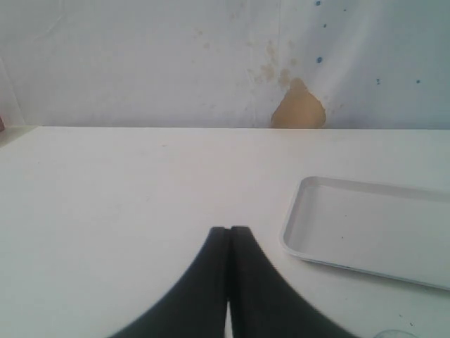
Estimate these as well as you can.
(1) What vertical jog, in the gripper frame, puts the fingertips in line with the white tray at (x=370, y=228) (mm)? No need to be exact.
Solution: 161 down
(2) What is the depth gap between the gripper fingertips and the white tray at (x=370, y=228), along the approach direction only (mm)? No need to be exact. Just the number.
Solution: 263
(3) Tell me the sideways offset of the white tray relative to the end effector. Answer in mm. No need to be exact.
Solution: 176 to the right
